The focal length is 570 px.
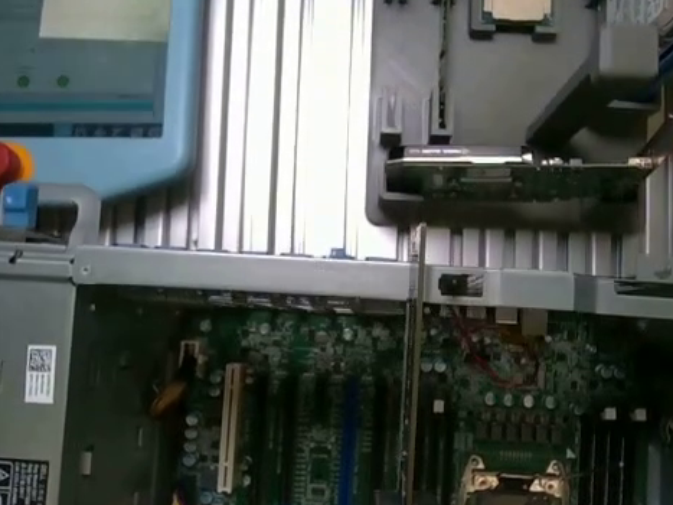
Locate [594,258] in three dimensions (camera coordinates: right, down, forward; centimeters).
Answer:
(19.3, 0.5, 41.6)

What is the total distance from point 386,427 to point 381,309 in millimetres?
122

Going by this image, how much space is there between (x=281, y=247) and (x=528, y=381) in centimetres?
20.3

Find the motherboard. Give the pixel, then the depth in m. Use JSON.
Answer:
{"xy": [317, 458], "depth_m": 0.388}

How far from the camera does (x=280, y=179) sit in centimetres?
43.7

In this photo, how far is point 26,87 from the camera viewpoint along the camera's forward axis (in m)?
0.416

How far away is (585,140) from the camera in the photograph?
419 mm

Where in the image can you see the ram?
(414, 370)

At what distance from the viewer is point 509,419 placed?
38.4 cm

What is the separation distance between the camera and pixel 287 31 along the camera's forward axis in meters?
0.454

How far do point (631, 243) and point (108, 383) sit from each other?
36.9 centimetres

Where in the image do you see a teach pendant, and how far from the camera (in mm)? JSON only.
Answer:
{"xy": [43, 54], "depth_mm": 421}

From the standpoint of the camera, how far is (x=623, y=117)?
39.8 centimetres

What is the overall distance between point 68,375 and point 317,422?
18.4 cm

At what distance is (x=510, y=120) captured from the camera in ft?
1.388

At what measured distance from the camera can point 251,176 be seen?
1.437 ft

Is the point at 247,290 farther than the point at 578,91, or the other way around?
the point at 578,91

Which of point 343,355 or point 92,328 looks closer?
point 92,328

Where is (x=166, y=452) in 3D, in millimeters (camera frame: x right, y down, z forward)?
(-115, 136, 380)

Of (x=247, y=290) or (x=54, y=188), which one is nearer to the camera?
(x=247, y=290)
